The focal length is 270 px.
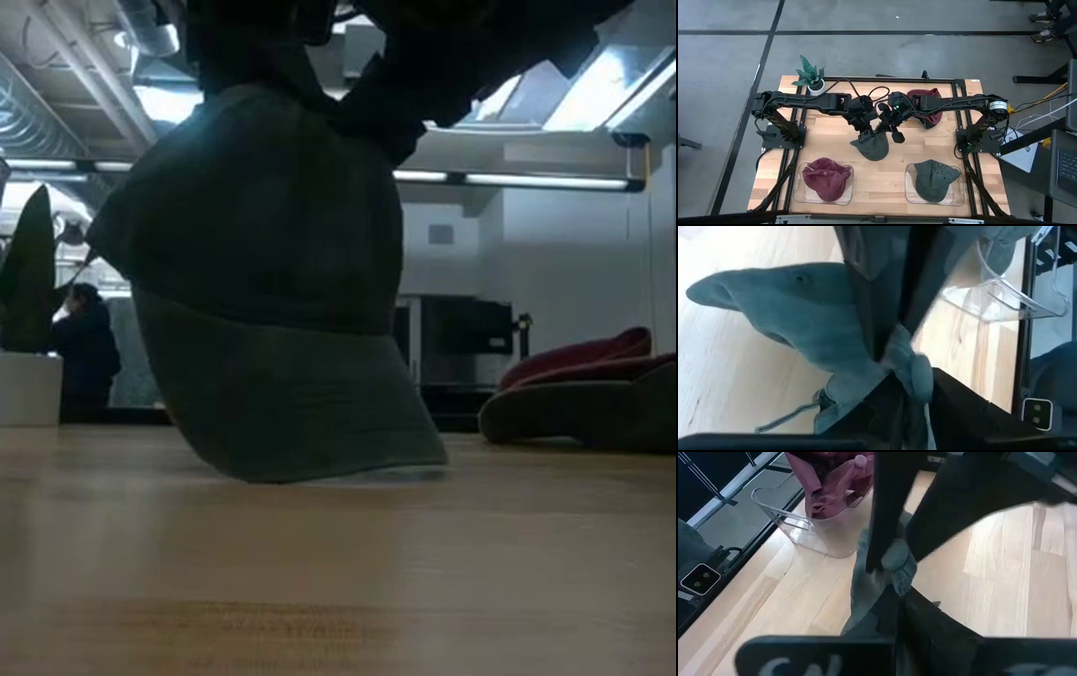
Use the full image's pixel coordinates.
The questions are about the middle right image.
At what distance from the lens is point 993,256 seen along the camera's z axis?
35.2cm

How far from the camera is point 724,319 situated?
0.264 m

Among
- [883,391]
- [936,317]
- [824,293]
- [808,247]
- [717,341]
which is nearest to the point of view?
[883,391]

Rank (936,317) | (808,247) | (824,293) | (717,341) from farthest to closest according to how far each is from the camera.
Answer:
(936,317) → (808,247) → (717,341) → (824,293)

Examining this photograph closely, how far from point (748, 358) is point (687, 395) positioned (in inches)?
2.21

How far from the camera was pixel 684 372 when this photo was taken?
244 mm

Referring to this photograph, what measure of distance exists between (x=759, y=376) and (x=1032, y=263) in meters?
0.503

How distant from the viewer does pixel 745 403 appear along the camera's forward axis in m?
0.261

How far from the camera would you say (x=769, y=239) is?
0.294 meters

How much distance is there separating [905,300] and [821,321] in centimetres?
3.9

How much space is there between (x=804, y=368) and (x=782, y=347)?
3.1 centimetres

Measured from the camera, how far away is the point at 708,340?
0.256 meters

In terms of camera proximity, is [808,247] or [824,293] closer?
[824,293]

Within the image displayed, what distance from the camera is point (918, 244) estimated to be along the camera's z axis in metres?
0.089

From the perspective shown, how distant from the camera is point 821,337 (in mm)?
120

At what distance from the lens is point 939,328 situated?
0.378m

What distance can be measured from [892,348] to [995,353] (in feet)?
1.208

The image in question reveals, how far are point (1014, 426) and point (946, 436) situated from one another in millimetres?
24

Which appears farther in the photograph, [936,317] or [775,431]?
[936,317]

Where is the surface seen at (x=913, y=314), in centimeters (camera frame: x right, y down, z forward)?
(1.4, -0.9, 10.4)

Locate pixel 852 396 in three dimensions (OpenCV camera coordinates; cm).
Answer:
(-1.2, 2.8, 13.2)

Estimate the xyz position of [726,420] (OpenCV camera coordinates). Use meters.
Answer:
(-0.136, 0.074, 0.252)
